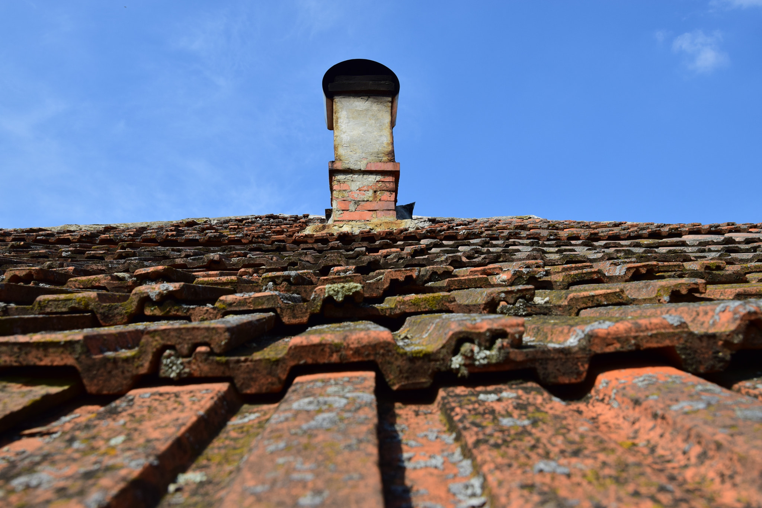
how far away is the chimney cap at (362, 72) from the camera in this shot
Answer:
10.7 feet
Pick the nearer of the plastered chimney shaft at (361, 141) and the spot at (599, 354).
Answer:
the spot at (599, 354)
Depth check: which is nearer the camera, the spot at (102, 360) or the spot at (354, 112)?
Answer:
the spot at (102, 360)
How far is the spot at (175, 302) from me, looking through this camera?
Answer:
4.1 feet
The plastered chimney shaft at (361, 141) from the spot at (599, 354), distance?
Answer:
7.9 feet
